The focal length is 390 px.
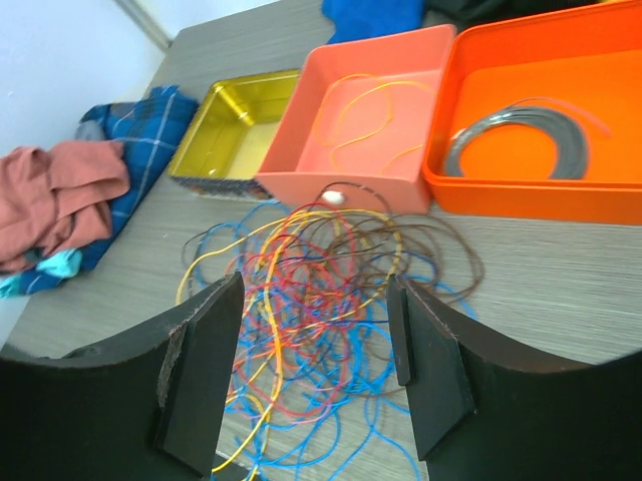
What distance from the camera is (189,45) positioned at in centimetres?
79.9

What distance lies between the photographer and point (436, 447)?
93 millimetres

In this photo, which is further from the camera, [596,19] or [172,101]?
[172,101]

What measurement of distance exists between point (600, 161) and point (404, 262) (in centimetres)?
18.8

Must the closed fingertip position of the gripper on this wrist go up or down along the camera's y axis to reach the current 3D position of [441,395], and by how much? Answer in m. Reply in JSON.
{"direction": "down", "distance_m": 0.018}

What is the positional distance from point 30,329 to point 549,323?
0.718m

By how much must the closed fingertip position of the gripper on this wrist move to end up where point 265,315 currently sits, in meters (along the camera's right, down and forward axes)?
(-0.058, 0.062, 0.271)

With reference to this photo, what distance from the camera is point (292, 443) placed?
13.77 inches

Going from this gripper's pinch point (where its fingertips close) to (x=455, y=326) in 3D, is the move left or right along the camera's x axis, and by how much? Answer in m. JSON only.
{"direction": "right", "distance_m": 0.035}

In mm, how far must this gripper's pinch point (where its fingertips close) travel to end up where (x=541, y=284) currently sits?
245

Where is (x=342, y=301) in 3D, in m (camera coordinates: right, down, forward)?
(0.019, 0.059, 0.383)

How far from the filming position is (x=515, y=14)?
1.326ft

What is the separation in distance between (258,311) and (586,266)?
309mm

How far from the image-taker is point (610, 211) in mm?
296

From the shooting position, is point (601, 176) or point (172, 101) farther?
point (172, 101)

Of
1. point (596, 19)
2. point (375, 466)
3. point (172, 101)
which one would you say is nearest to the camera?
point (375, 466)

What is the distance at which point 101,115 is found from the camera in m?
0.705

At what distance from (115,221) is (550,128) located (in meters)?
0.589

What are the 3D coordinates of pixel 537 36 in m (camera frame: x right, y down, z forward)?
(0.209, -0.198, 0.378)

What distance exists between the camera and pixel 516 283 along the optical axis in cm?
32.5

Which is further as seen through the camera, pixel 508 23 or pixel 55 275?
pixel 55 275

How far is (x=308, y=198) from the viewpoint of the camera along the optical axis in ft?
1.451

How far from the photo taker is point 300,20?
650mm

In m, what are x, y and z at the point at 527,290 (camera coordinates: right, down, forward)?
(0.167, 0.041, 0.318)

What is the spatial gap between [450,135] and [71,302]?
1.932 ft

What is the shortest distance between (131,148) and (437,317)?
25.34 inches

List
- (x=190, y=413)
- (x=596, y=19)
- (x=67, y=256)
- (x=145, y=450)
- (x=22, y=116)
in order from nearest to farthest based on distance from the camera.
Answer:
1. (x=145, y=450)
2. (x=190, y=413)
3. (x=596, y=19)
4. (x=67, y=256)
5. (x=22, y=116)
